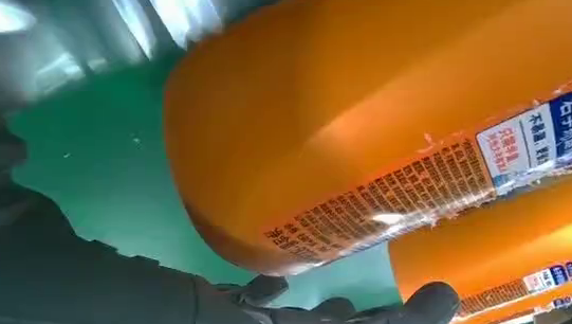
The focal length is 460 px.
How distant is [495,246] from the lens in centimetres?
26.8

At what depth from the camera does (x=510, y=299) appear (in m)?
0.28

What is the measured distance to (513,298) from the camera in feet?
0.93

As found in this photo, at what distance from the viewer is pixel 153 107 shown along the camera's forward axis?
0.18m

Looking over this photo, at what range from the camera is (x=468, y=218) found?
289 millimetres

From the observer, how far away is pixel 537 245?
0.26 m
